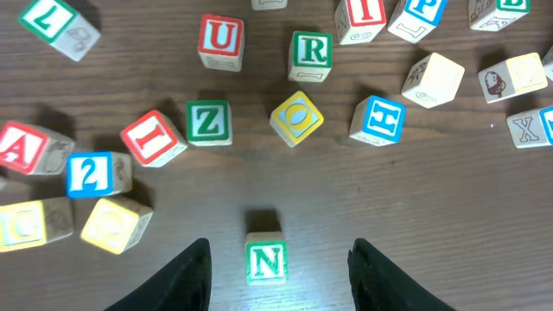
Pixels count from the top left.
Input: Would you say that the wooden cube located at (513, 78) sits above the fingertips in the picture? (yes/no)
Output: Yes.
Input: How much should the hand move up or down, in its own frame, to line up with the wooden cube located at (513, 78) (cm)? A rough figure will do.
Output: Nudge it 3 cm up.
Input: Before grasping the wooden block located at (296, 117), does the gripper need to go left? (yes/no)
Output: no
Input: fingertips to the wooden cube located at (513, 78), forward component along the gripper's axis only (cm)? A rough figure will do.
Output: About 16 cm along the axis.
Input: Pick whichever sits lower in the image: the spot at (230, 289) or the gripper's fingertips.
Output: In the image, the spot at (230, 289) appears lower than the gripper's fingertips.
